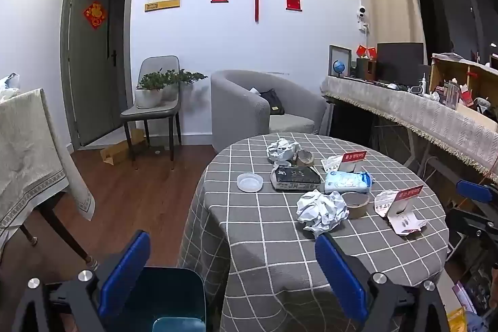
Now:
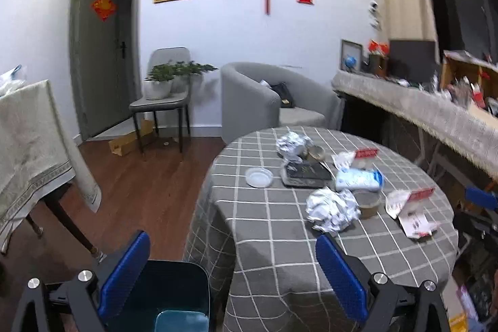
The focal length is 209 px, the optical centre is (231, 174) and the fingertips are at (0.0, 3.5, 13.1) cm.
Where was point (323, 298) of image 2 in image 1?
[317, 295]
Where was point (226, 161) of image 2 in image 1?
[218, 168]
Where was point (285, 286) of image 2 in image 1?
[278, 285]
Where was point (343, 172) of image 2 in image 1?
[332, 175]
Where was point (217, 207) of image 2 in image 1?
[210, 212]
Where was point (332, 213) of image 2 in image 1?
[321, 214]
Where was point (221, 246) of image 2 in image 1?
[215, 250]
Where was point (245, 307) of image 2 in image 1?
[240, 307]
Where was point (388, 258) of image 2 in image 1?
[379, 255]
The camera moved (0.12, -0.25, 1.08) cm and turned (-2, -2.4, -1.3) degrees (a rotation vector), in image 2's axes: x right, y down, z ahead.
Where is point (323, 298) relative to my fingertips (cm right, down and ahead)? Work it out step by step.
Same point in image 1: (317, 295)
Lens distortion: too large to triangulate
Depth by eye ≈ 15.7 cm
Right of the camera ≈ 8.7 cm
Down from the camera ≈ 11.7 cm
Offset = (right, down, depth) - fingertips = (8.7, 11.7, 15.7) - (0.0, 3.5, 13.1) = (8.7, 8.2, 2.6) cm
If I closed now, would that point be between the fingertips? no
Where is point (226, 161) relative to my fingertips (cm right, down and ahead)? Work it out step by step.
Same point in image 1: (218, 168)
Lens distortion: small
With the camera's turn undone = (218, 168) rotated by (2, 2.4, 1.3) degrees = (227, 161)
Shift in x = 227 - 226 = 1 px, too small to triangulate
Depth by eye ≈ 36.6 cm
Right of the camera = (x - centre x) · depth / focal length = (226 - 231) · 36.6 / 209 = -0.9 cm
Down from the camera = (y - centre y) · depth / focal length = (161 - 174) · 36.6 / 209 = -2.3 cm
Offset = (right, down, depth) - fingertips = (-0.9, -2.3, 36.6) - (0.0, 3.5, 13.1) = (-0.9, -5.8, 23.5) cm
If I closed now, would that point be between the fingertips? no
